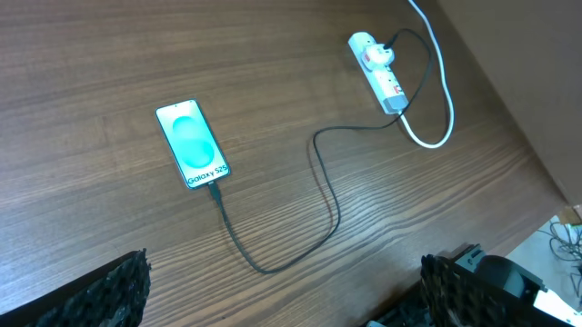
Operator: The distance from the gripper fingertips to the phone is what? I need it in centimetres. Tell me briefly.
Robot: approx 40.0 cm
